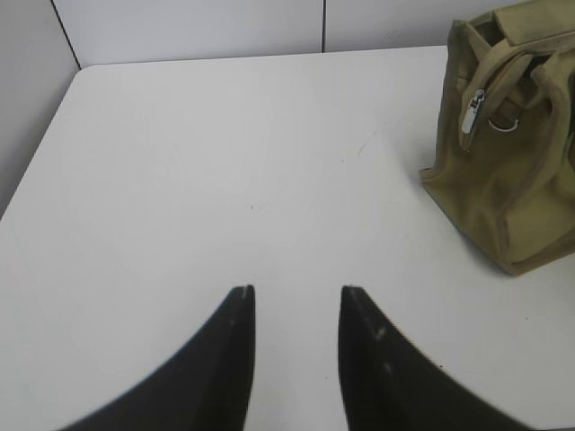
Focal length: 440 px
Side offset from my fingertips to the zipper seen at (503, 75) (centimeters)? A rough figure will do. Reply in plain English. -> The side-to-side move that centers the gripper on the zipper seen at (503, 75) is 16 centimeters right.
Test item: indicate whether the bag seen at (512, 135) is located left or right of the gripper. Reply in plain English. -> With the gripper as reference, the bag seen at (512, 135) sits to the right.
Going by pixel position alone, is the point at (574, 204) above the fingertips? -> Yes.
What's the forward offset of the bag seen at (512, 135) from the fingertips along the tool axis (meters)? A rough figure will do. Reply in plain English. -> The forward distance from the fingertips along the gripper's pointing direction to the bag seen at (512, 135) is 0.26 meters.
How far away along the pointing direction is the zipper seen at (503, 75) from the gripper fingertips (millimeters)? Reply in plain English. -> Moving straight along its axis, the tool tip reaches the level of the zipper seen at (503, 75) after 251 millimeters.
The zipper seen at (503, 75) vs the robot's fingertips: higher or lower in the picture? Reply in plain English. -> In the picture, the zipper seen at (503, 75) appears higher than the robot's fingertips.
